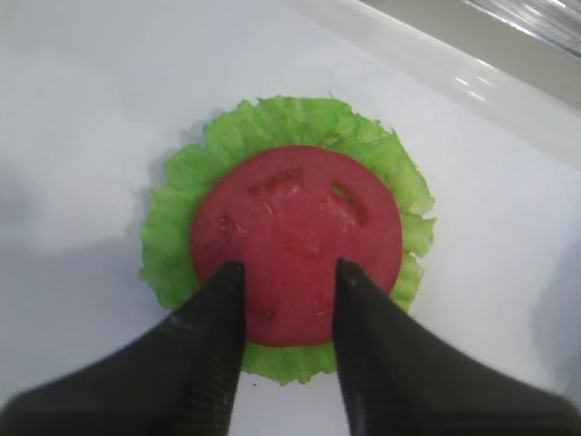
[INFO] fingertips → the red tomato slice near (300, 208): 49 millimetres
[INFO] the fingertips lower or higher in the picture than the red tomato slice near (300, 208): lower
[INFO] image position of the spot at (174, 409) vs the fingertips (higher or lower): lower
